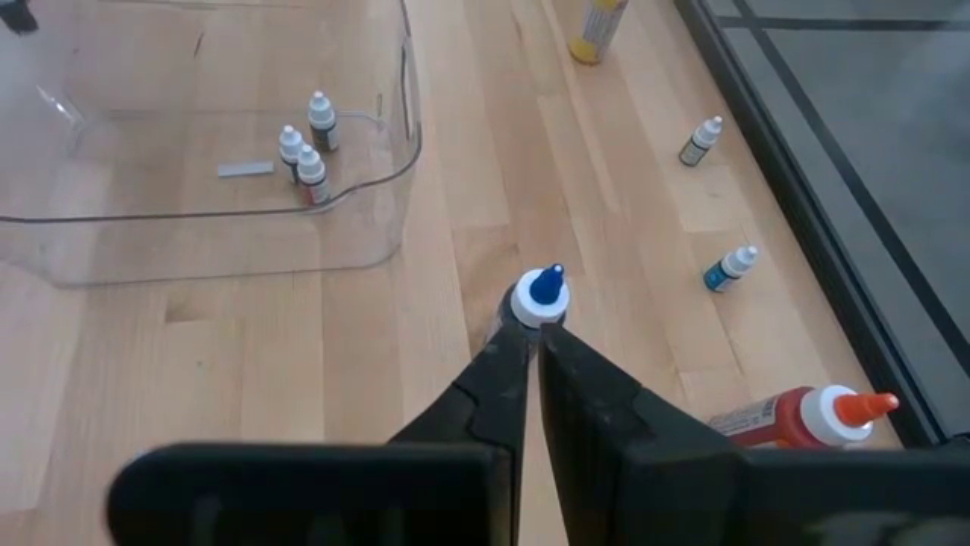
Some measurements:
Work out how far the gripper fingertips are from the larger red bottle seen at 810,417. About 213mm.
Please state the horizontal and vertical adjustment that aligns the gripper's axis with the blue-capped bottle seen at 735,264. Move the gripper 161mm to the right and 57mm down.
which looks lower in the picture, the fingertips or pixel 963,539 In the picture, pixel 963,539 appears lower than the fingertips.
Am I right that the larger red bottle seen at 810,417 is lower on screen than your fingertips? Yes.
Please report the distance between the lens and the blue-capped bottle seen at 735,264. It's 336mm away.
